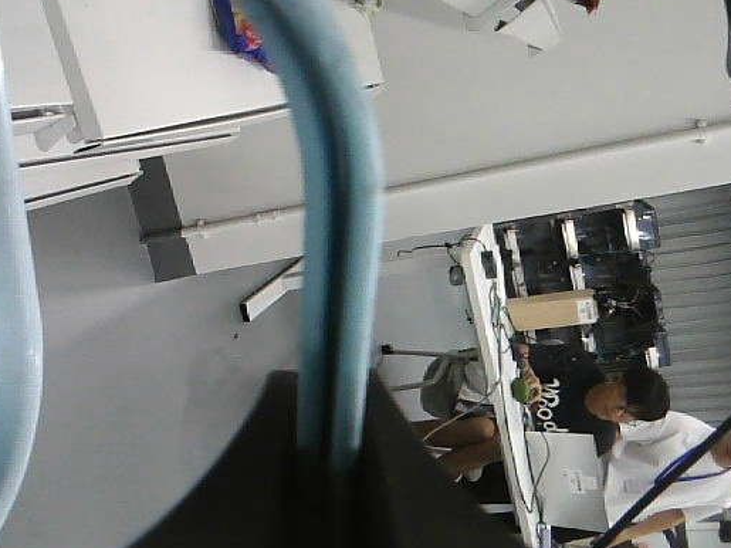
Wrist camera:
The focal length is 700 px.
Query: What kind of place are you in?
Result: An indoor workspace or lab
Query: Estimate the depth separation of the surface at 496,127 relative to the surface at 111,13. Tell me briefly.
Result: About 0.81 m.
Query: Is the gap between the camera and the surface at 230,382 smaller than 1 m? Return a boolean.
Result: False
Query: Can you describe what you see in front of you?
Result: The view is tilted sideways and shows an indoor room with a grey floor and pale walls. Blurry light-blue curved parts are close to the camera, and white furniture is at the upper left. On the right, people sit at a white table with a laptop, cables and a cardboard box nearby.
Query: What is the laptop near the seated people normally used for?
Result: It is normally used for computer work such as typing, programming or browsing.
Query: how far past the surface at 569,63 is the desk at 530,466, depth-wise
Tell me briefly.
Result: My estimate is 0.72 m.
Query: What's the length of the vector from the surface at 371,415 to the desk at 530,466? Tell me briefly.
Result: Estimated: 2.04 m.
